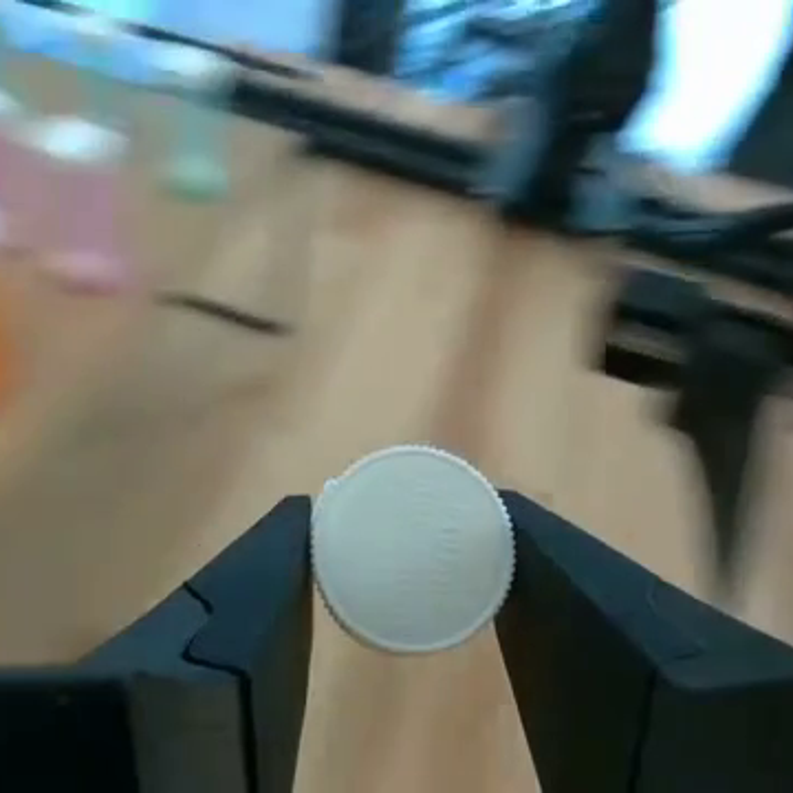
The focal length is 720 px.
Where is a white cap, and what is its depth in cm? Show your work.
Location: (408, 536)
Endpoints: (413, 446), (413, 650)
Span in the image = 650 − 446 = 204 px
True span ≈ 2.6 cm
Depth = focal length × true span ÷ span in the image = 720 × 2.6 ÷ 204 = 9.2 cm
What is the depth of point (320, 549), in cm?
9.0
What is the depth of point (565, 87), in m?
0.55
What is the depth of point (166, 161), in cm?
34.8
